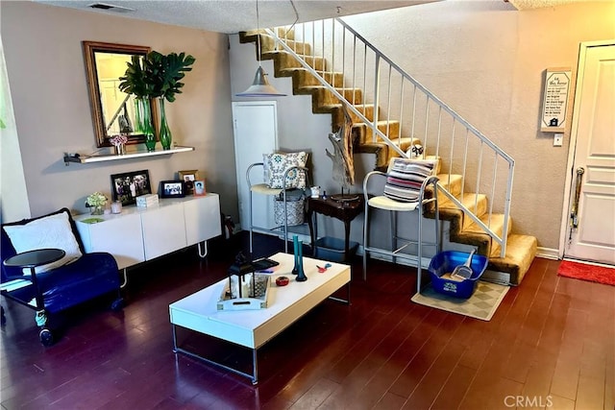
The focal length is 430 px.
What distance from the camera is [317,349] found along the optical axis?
9.42ft

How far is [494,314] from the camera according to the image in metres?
3.28

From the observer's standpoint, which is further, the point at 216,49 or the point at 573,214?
the point at 216,49

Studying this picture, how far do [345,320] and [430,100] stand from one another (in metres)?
2.61

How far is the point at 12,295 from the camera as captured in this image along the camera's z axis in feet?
10.5

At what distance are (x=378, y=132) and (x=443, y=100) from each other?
101 cm

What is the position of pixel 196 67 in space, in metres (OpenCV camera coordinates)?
(-1.22, -1.51, 4.78)

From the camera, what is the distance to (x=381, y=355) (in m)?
2.79

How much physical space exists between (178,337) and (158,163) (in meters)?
2.10

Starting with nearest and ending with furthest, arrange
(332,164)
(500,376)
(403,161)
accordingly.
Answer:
(500,376)
(403,161)
(332,164)

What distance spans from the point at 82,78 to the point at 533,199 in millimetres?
4381

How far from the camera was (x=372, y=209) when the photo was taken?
441 centimetres

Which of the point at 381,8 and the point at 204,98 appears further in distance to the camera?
the point at 204,98

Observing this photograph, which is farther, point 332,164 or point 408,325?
point 332,164

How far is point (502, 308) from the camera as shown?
3.37 metres

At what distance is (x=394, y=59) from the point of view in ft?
15.7

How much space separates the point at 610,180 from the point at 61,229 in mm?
4766

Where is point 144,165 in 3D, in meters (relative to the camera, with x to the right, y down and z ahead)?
(-1.64, -0.40, 4.39)

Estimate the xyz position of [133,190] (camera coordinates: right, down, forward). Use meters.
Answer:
(-1.71, -0.14, 4.26)

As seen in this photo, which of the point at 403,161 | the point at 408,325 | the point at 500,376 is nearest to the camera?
the point at 500,376

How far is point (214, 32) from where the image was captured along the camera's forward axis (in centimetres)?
491

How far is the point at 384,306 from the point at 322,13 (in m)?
2.65

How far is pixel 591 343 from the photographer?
9.46 feet
